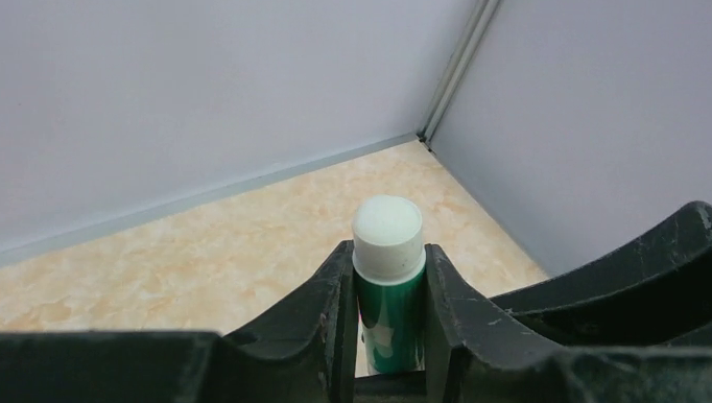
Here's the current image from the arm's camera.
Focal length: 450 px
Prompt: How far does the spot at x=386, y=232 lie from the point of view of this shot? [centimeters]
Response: It's 10.9 cm away.

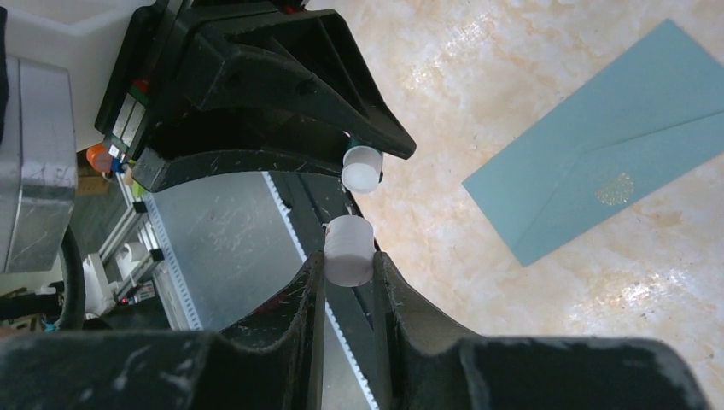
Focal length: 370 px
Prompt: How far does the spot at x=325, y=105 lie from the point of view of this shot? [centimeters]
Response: It's 14.8 cm away.

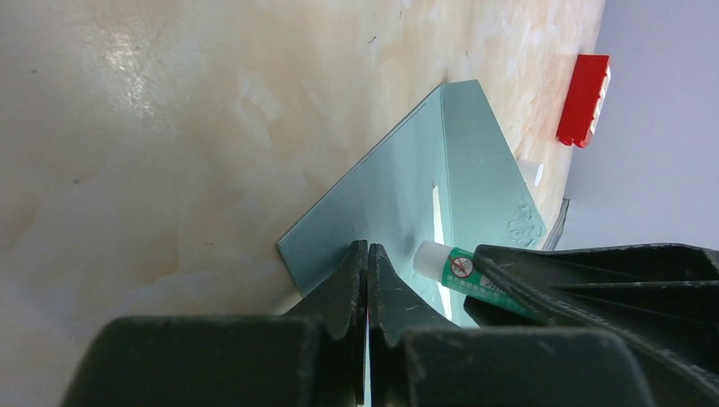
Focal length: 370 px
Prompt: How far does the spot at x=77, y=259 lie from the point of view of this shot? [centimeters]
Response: It's 7.4 cm away.

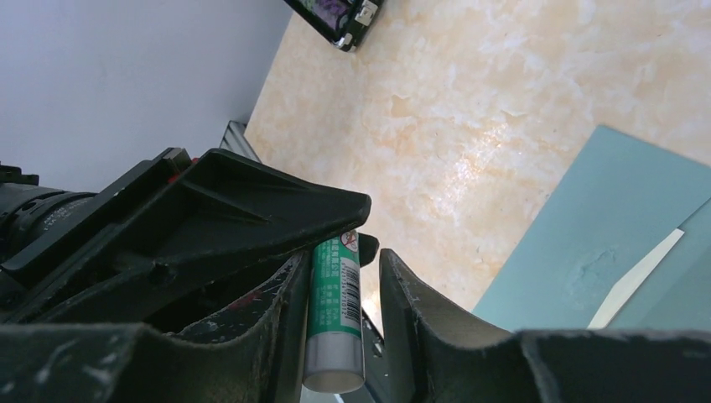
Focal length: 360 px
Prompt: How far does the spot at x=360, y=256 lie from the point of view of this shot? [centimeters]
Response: It's 16.1 cm away.

